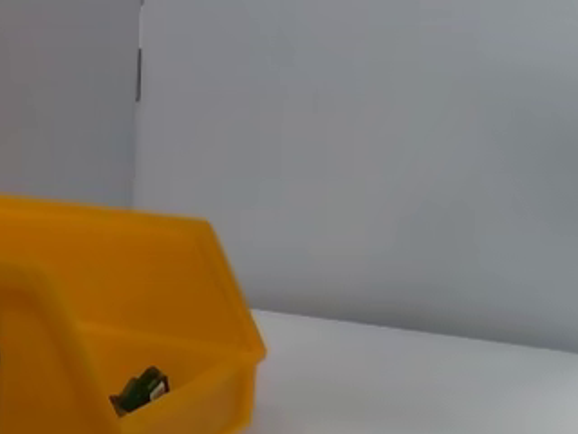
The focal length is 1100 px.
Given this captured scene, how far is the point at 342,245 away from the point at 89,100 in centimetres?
22.7

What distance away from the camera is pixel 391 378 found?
715 millimetres

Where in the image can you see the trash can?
(35, 351)

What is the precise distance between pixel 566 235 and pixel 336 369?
0.211m

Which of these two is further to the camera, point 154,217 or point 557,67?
point 557,67

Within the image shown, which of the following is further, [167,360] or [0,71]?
[0,71]

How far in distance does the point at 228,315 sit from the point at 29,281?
0.136m

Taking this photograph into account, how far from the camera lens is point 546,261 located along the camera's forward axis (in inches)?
32.36

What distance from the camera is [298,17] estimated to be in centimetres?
85.8

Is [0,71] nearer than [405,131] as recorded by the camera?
Yes

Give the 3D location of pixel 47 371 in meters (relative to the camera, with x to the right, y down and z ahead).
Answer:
(-0.092, 0.059, 0.419)

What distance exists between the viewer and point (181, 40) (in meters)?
0.890

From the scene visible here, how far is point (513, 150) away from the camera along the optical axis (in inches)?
32.28

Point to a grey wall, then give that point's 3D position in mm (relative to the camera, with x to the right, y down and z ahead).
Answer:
[394,44], at (80, -131, 837)

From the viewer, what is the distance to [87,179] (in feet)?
2.767

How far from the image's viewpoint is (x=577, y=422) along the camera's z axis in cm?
65.0

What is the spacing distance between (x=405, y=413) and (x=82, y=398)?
27.7 centimetres

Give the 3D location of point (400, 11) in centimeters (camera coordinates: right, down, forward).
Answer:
(8.3, -15.5, 83.3)

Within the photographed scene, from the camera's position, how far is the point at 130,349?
546 mm
